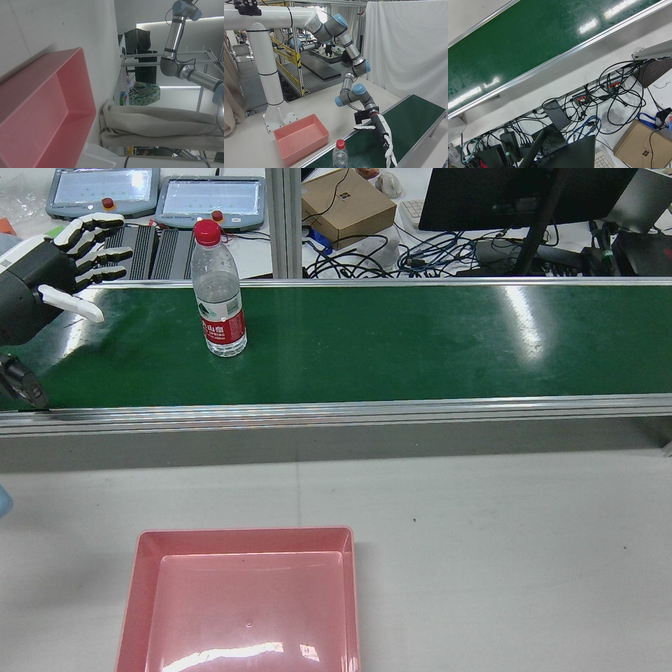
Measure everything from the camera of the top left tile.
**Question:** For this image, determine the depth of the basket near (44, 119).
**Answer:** 44.9cm.

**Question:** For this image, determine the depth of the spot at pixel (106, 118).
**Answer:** 90.9cm.

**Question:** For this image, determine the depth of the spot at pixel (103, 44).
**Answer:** 104.1cm.

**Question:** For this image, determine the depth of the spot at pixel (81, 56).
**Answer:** 46.4cm.

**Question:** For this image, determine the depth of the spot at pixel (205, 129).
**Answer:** 88.7cm.

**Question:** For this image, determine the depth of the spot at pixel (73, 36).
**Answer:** 62.8cm.

